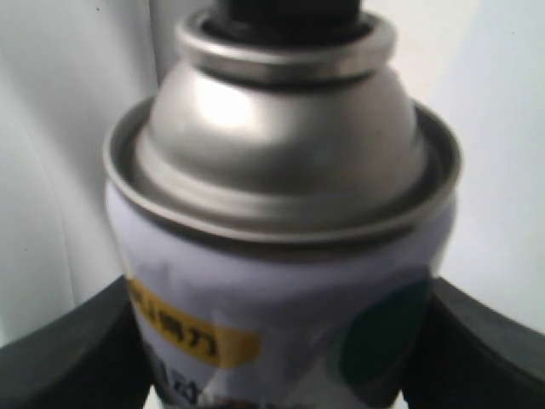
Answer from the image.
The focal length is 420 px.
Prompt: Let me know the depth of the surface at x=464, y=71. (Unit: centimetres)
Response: 20.6

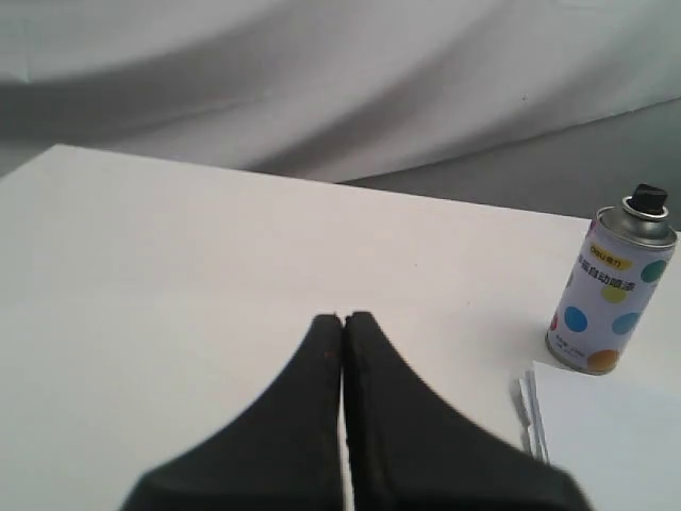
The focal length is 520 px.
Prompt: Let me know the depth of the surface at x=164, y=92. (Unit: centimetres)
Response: 89.1

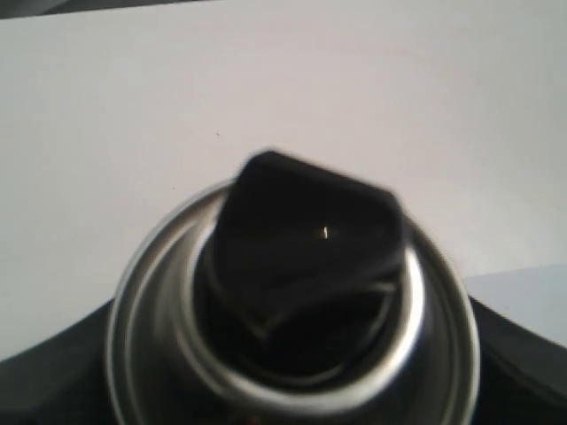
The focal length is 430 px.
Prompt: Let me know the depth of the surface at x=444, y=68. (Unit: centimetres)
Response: 36.3

